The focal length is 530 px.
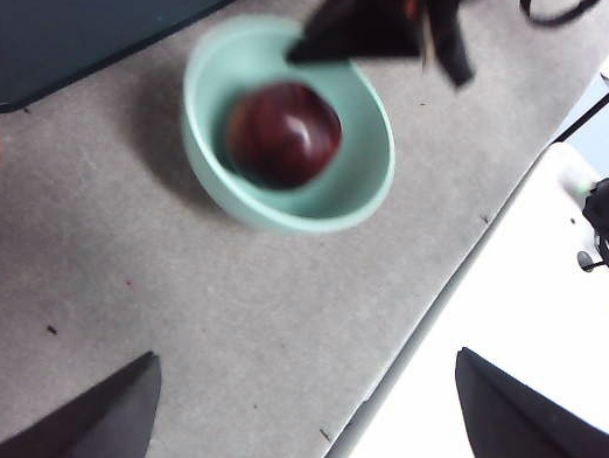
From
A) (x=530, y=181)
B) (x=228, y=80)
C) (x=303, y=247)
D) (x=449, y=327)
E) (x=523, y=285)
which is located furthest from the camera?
(x=530, y=181)

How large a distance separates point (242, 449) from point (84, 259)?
131 millimetres

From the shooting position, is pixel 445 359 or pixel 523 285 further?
pixel 523 285

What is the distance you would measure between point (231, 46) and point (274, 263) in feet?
0.430

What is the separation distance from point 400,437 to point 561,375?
0.160 m

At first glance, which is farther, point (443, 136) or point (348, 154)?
point (443, 136)

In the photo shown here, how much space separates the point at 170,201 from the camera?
12.34 inches

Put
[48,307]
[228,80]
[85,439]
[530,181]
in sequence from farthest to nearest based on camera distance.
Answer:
[530,181], [228,80], [48,307], [85,439]

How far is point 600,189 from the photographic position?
483 mm

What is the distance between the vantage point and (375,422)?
1.059ft

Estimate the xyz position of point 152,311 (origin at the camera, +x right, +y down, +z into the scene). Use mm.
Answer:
(-83, 45, 288)

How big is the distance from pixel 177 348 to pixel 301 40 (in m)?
0.191

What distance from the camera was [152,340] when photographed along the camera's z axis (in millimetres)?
283

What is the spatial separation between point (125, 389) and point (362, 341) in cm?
25.1

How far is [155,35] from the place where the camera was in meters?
0.344

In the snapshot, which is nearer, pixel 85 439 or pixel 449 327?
pixel 85 439

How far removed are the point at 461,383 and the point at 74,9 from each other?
1.042ft

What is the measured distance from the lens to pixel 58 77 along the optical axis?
0.999ft

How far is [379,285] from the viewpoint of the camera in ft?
1.179

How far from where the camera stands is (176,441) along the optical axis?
10.70 inches

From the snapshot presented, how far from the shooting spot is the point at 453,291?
1.270ft

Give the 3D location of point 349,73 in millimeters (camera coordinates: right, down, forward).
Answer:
(28, -96, 328)

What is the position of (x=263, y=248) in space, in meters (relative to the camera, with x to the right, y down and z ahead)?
(-0.026, 0.012, 0.330)
